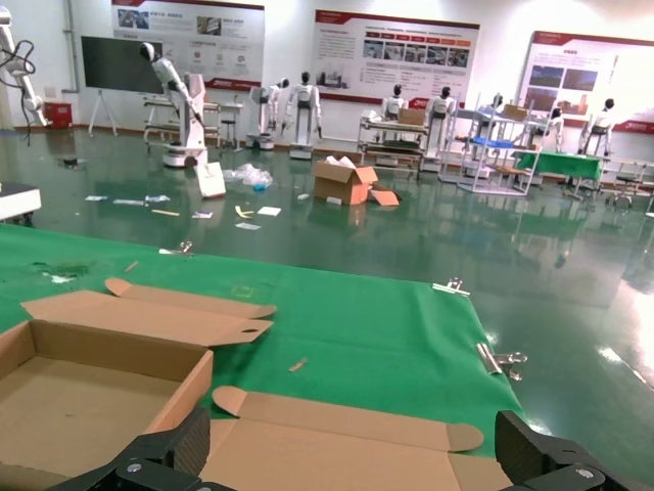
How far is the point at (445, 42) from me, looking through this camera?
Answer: roughly 600 cm
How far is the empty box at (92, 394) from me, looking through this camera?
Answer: roughly 45 cm
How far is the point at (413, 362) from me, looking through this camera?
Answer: roughly 57 cm
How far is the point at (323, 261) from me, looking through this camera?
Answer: roughly 295 cm
